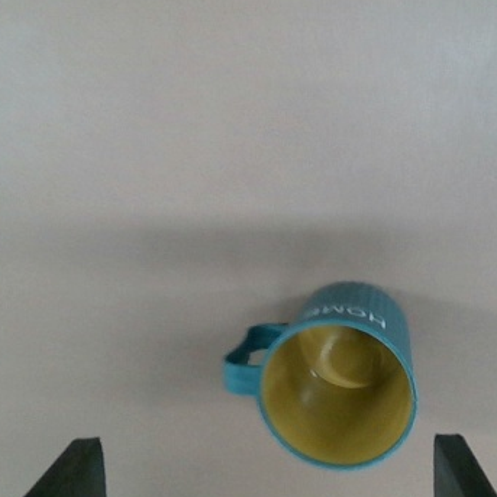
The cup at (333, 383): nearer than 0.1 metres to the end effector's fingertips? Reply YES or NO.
NO.
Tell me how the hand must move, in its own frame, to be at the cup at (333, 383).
Right 0.031 metres, down 0.056 metres and forward 0.198 metres.
